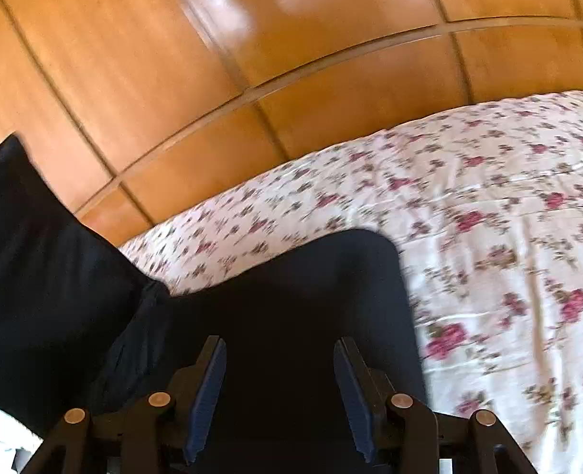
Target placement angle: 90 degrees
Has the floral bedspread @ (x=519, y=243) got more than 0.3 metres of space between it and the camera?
No

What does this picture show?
A dark piece of fabric, apparently clothing, lies on a white surface with a floral pattern in front of brown panels, with black gripper fingers at the bottom edge.

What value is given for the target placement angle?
90 degrees

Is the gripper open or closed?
The gripper is open.

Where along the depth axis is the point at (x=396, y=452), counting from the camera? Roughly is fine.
About 0.06 metres

